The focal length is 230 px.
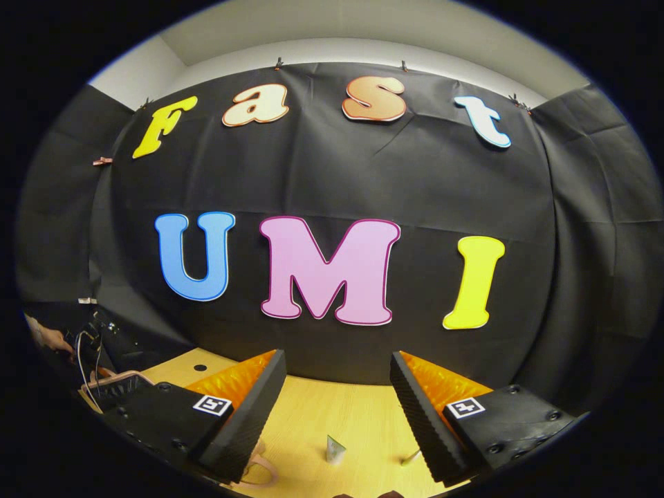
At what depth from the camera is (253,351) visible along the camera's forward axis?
55.9cm

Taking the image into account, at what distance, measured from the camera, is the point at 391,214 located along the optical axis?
1.554 feet

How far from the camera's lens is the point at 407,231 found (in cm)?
47.3

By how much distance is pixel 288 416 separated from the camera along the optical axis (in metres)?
0.382

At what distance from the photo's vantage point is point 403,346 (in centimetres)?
50.3

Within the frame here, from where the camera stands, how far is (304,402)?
0.448m

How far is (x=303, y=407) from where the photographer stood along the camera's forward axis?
424 mm

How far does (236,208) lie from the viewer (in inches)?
20.36

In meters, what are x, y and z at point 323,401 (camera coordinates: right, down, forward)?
(-0.027, 0.457, 0.457)

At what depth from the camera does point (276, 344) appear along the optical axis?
54.6 centimetres
